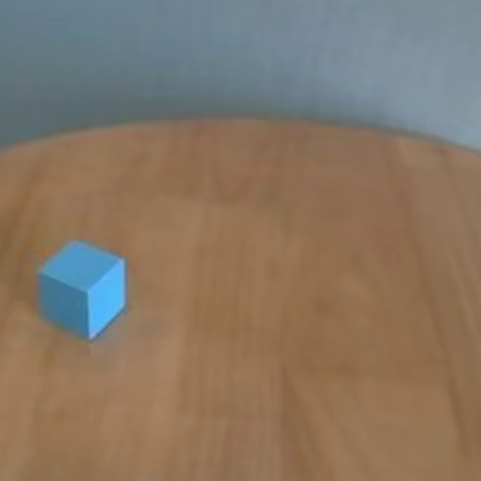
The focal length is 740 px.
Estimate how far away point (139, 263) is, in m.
0.399
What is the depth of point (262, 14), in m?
0.531
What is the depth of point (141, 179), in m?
0.461
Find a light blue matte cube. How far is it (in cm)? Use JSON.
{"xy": [83, 279], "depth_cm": 34.1}
